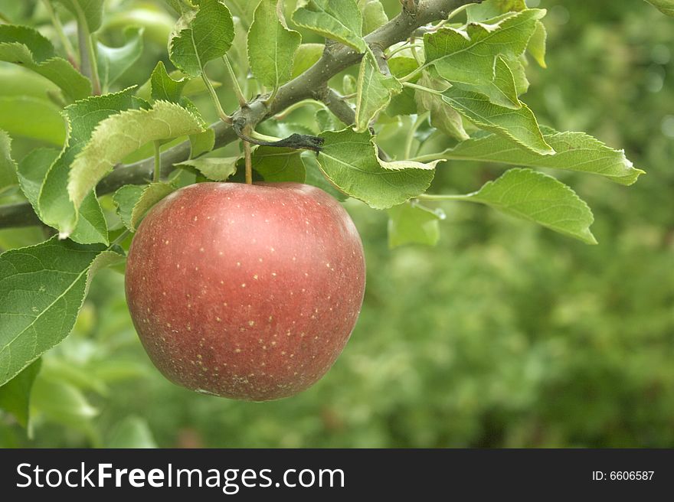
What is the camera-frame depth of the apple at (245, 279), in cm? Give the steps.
Opposite edges: (125, 291), (365, 291)
Physical size parallel to the image plane: about 7.7 cm
Size in the image = 365 - 125 = 240 px
Focal length: about 2260 px
Depth = focal length * physical size / size in the image = 2260 * 7.7 / 240 = 72.5 cm
